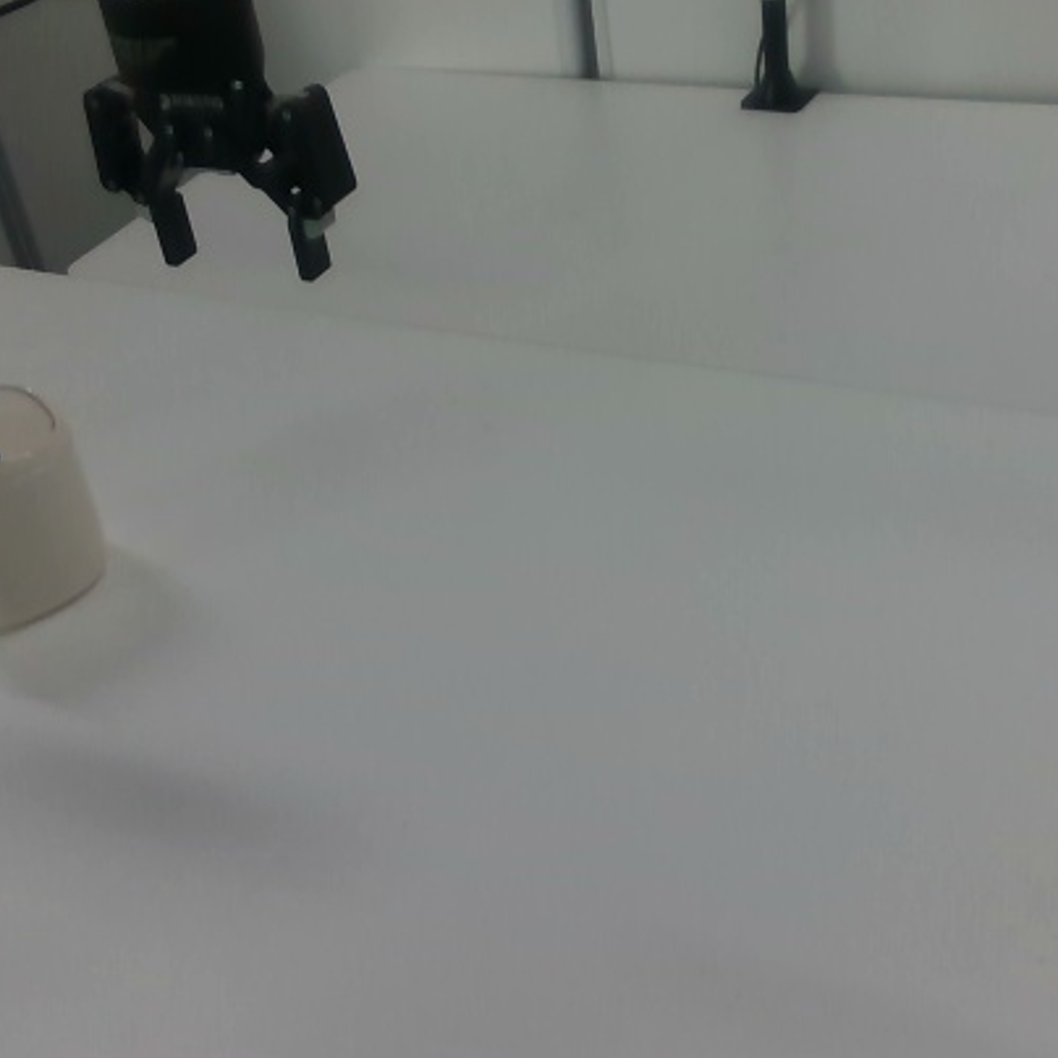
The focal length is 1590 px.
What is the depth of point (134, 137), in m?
0.872
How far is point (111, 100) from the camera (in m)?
0.849
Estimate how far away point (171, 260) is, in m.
0.889
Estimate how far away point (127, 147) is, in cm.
86.8
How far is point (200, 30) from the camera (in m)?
0.776
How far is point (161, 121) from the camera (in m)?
0.824
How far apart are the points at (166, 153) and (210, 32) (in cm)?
8.5
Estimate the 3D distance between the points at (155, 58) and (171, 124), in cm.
4.9
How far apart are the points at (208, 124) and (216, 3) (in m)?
0.064
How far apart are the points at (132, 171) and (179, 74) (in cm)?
11.3
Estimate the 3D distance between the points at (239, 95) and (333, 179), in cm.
6.3
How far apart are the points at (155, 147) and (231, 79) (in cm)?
7.1
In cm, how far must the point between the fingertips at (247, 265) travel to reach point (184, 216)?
4.9
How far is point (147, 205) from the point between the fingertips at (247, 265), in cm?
6.3
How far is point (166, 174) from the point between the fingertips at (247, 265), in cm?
6.6
